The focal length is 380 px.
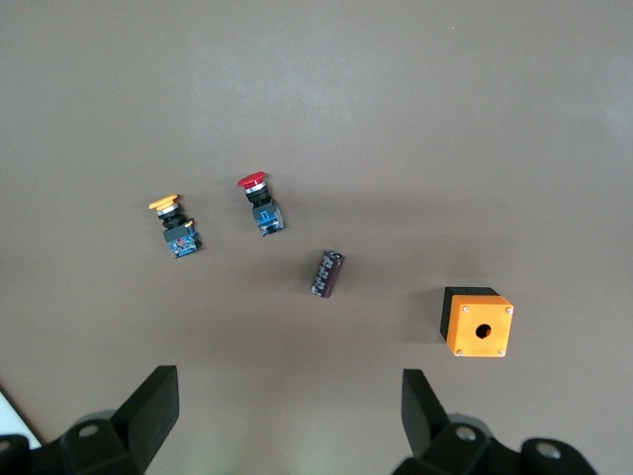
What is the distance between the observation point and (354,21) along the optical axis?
1.536 feet

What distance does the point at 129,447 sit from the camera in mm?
115

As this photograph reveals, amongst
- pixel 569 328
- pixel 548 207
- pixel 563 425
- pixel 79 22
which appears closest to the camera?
pixel 79 22

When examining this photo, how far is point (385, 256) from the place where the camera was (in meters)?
0.547

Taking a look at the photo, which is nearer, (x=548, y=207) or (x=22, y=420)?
(x=548, y=207)

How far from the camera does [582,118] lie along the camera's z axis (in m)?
0.502

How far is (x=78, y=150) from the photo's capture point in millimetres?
501

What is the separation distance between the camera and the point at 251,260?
0.545 meters

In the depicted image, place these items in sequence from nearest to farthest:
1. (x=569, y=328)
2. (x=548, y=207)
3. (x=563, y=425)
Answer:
(x=548, y=207) → (x=569, y=328) → (x=563, y=425)

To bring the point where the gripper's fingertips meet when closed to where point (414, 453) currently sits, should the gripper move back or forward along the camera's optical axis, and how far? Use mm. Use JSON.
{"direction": "back", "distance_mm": 27}

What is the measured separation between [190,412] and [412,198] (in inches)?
18.89

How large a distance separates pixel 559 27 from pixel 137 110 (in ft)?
1.781

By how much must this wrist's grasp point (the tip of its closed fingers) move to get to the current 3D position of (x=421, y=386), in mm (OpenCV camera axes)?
(46, -9, -34)

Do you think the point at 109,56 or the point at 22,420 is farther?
the point at 22,420

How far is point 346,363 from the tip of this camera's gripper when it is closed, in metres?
0.451

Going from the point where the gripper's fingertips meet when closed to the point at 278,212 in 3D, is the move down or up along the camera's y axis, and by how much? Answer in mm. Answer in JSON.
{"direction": "up", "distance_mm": 95}

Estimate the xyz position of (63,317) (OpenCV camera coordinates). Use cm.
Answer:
(-37.8, 11.6, 56.2)

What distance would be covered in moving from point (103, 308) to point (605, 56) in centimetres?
76.4

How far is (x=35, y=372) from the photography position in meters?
0.585

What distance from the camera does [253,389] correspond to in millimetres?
601

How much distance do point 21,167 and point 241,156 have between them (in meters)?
0.295

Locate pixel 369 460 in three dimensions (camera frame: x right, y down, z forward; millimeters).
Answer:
(85, 374, 642)

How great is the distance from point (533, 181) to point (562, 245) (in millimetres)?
108

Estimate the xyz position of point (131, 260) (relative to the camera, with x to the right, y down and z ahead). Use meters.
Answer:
(-0.267, 0.031, 0.541)

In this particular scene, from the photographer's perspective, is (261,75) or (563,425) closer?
(261,75)

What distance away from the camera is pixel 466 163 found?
51.5 cm

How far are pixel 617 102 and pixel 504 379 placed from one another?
0.428 metres
